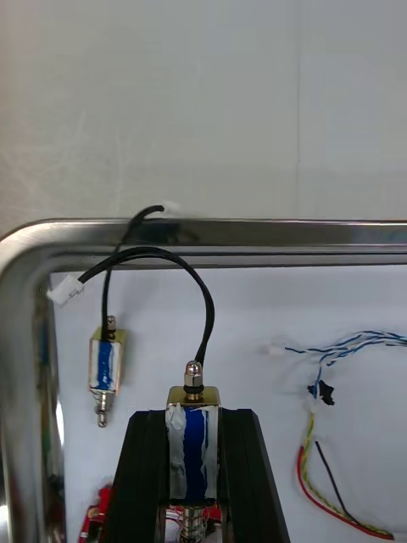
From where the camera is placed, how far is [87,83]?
16.2 cm

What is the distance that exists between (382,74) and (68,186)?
17.8cm

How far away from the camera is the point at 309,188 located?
181mm

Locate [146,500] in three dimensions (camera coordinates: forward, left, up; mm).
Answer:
(68, 10, -49)

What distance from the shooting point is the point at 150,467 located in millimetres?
77

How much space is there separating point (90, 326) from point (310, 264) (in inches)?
4.86

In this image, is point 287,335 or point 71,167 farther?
point 287,335

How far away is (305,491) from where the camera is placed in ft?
0.658

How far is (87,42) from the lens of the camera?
6.28 inches

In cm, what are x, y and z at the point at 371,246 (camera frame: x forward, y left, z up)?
(15.7, -8.4, 0.8)

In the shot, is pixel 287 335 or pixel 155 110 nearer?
pixel 155 110

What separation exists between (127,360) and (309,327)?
0.103 m

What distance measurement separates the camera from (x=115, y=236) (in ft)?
0.462

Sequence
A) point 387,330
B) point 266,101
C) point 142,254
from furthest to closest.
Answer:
point 387,330, point 266,101, point 142,254

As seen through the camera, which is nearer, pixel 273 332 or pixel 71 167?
pixel 71 167

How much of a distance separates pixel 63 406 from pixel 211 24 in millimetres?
212

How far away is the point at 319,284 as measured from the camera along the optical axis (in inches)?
7.36

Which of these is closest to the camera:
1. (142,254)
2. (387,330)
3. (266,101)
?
(142,254)

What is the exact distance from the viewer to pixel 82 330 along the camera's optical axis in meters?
0.172

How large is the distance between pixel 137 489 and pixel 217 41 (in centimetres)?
18.9

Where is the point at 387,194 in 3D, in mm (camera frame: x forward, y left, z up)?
(187, -109, 39)

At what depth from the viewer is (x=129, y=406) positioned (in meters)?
0.180
